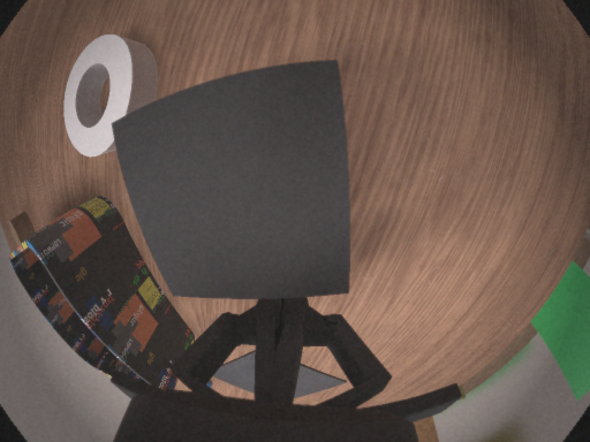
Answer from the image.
> Is the block at pixel x=244, y=183 inside 4 centimeters of the manipulator's finger tips? (yes/no)
No
> Which is closer to the gripper's jaws: the tile at pixel x=244, y=376, or the roll of tape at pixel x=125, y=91? Use a full sentence.
For the tile at pixel x=244, y=376 versus the roll of tape, the item nearer the tool tip is the roll of tape.
> Up-down offset from the TCP line to the spot at x=506, y=221, per the wrist camera? Use a full sentence.
Measured in the wrist cam image, the spot at x=506, y=221's vertical distance from the end effector's aim line is 3.5 centimeters up.
> whats the distance to the bin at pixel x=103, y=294 from the gripper fingers
Use a full sentence.
The distance separating the bin from the fingertips is 10.1 centimeters.
> left/right distance from the fingertips to the spot at x=384, y=324
Use a full sentence.
The lateral offset of the spot at x=384, y=324 from the gripper fingertips is 6.8 centimeters to the right.
> What horizontal-and-vertical displacement aligns the gripper with the spot at x=320, y=10? Use a full sentence.
The alignment correction needed for the spot at x=320, y=10 in the end effector's frame is 1.5 centimeters to the right and 12.9 centimeters up.
